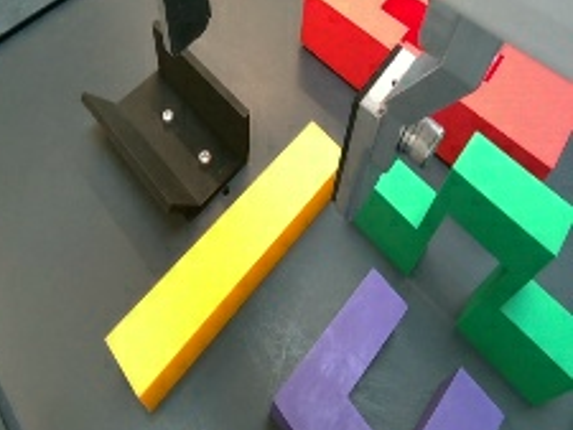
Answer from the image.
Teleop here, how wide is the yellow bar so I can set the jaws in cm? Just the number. 5.2
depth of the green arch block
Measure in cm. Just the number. 23.8
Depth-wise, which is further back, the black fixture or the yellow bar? black fixture
